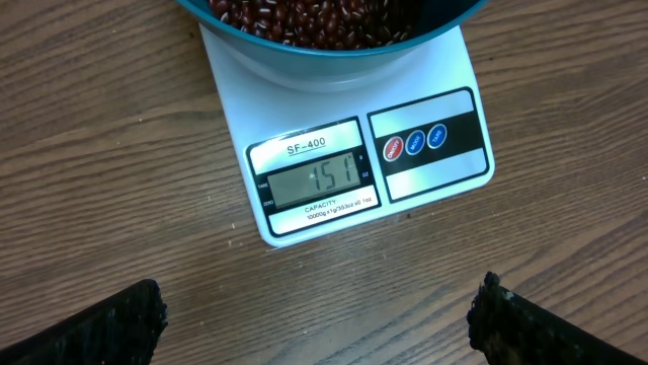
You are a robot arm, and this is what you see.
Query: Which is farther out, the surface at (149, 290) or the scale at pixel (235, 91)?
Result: the scale at pixel (235, 91)
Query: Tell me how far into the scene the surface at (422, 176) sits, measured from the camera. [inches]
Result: 7.9 in
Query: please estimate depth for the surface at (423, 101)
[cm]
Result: 19.9 cm
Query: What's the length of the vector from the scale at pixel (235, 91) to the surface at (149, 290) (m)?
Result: 0.129 m
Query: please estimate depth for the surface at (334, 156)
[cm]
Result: 19.5 cm
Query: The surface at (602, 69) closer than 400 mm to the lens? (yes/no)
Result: yes
